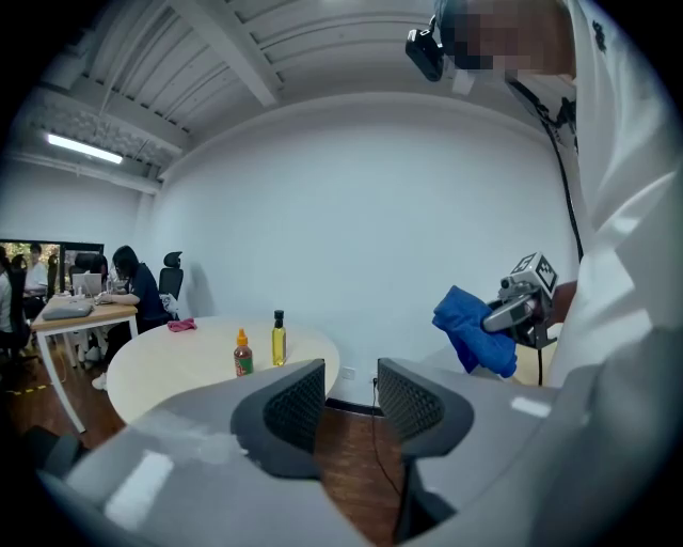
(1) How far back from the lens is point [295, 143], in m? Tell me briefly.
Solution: Point [295, 143] has a depth from the camera of 1.109 metres.
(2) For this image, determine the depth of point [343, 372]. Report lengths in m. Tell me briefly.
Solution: In camera coordinates, point [343, 372] has a depth of 1.078 metres.
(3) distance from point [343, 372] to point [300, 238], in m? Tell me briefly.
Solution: The 3D distance between point [343, 372] and point [300, 238] comes to 1.019 metres.
